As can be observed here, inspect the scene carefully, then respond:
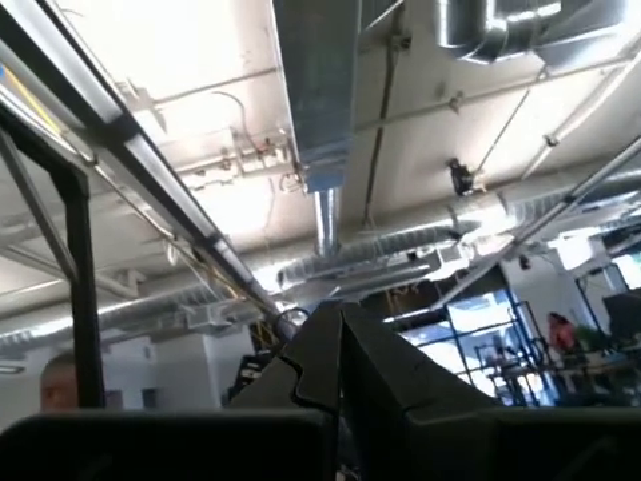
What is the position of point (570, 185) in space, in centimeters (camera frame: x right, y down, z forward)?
(214.8, -47.5, 381.3)

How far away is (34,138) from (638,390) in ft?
13.672

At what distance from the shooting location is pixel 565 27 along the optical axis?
1.857 metres

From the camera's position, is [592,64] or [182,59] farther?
[592,64]

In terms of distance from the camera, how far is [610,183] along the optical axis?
3845 millimetres

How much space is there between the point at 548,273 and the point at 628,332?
3.860 ft

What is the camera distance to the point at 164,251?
386.1cm

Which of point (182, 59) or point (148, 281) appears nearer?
point (182, 59)

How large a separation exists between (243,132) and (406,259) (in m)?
2.569

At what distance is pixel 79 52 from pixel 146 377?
397.1 cm

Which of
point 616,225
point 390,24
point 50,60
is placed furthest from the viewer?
point 616,225

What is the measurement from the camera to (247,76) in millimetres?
2157

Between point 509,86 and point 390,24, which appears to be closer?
point 390,24

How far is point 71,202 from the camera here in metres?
0.806

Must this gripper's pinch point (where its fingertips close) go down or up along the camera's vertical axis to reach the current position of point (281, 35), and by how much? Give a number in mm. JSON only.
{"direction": "up", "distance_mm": 741}

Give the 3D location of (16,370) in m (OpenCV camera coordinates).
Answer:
(-2.953, 1.266, 4.044)

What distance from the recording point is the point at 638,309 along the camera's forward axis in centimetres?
335.5

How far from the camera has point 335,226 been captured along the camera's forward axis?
11.447 ft

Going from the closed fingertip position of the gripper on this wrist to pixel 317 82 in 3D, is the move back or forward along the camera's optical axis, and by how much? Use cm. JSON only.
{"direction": "forward", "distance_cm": 167.0}

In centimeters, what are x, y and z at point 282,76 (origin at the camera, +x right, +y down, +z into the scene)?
(-15.2, -64.3, 170.5)

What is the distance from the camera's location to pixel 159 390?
4.390 metres

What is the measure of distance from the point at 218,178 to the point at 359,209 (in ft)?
4.791

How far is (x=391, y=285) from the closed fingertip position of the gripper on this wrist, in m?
4.676

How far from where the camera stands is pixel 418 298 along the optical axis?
480.0 centimetres

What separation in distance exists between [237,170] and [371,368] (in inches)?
109.71

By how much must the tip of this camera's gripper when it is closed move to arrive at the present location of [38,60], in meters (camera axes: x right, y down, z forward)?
(-0.770, -0.505, 1.025)

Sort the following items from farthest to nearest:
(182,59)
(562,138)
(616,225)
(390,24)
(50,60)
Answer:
(616,225) > (562,138) > (390,24) > (182,59) > (50,60)
